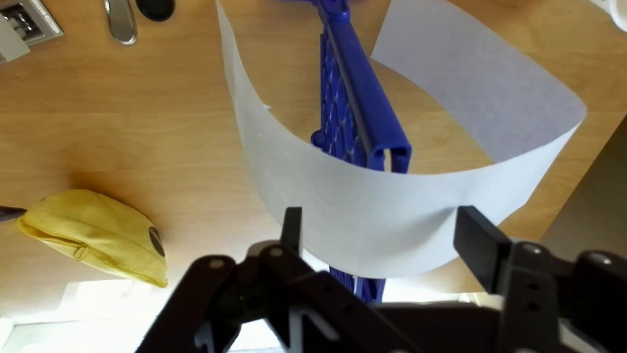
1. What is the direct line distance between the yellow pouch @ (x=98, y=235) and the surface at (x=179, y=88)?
~8.2 inches
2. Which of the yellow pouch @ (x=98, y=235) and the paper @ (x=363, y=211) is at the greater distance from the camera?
The yellow pouch
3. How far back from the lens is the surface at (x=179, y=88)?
~14.7 inches
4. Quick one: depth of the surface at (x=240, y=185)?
~18.5 inches
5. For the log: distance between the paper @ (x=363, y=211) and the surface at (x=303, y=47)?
~9.5 inches
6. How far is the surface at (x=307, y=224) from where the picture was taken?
~7.3 inches
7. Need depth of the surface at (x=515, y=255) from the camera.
~4.6 inches
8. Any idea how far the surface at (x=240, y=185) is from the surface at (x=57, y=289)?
~15.2 inches
